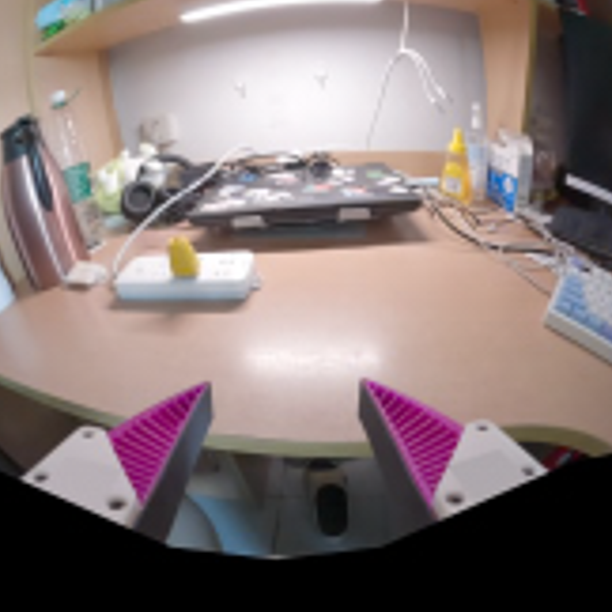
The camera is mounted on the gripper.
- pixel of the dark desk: not found
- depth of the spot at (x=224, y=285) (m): 0.37
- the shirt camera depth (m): not in view
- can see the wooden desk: yes
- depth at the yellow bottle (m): 0.54
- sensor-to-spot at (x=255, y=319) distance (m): 0.35
